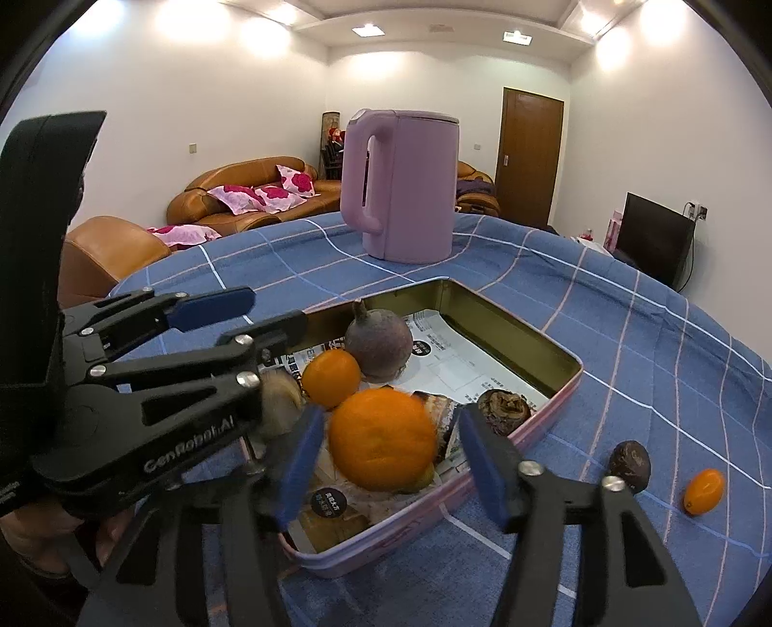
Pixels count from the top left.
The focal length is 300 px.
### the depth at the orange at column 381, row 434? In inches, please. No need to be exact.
5 inches

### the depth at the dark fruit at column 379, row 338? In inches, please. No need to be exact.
8 inches

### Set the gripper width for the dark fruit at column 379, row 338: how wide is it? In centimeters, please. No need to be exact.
5 centimeters

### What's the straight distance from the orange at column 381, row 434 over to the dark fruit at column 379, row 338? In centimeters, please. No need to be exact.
8 centimeters

